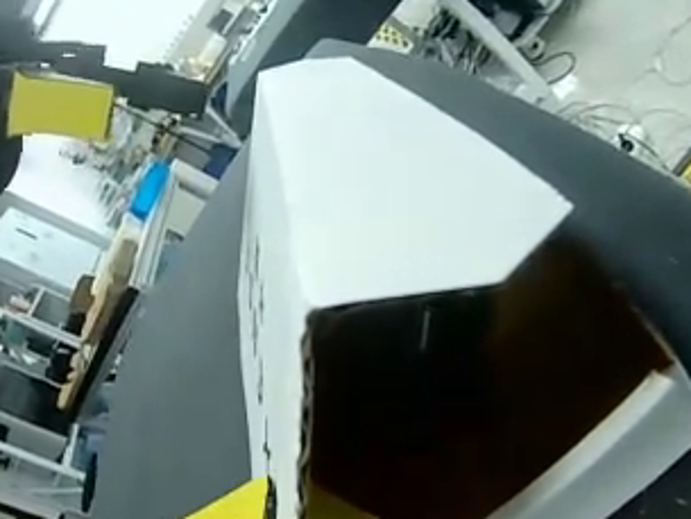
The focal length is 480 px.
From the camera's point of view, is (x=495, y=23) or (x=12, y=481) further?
(x=12, y=481)

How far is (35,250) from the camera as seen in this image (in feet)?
11.47

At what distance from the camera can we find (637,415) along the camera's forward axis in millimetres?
107

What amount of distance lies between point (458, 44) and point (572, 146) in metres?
1.86

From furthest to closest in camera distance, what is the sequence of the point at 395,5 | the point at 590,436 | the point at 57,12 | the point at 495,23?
the point at 57,12 > the point at 495,23 > the point at 395,5 > the point at 590,436

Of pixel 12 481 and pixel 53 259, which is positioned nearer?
pixel 12 481

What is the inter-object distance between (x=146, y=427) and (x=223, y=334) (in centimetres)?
19.6

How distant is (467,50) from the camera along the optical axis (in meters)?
1.73

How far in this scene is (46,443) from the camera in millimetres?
2439

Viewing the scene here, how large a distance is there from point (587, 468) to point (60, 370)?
364.1 centimetres

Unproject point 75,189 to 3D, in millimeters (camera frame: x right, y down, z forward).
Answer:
(-2805, -815, 4451)

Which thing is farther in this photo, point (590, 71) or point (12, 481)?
point (12, 481)

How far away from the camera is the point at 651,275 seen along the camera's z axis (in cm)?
12.9

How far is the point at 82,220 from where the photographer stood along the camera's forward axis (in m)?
4.16

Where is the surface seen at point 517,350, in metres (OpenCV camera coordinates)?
(0.058, 0.029, 0.151)

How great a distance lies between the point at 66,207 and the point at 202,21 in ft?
7.39

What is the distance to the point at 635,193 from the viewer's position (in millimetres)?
146

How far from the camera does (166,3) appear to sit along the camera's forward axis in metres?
3.85

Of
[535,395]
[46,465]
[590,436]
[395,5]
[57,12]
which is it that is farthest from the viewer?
[57,12]

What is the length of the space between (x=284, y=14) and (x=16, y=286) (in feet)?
11.16

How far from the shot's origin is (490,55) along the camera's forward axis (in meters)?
1.59

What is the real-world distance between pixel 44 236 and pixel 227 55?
2.33 meters

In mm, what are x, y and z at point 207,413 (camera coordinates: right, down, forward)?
(-112, 126, 365)
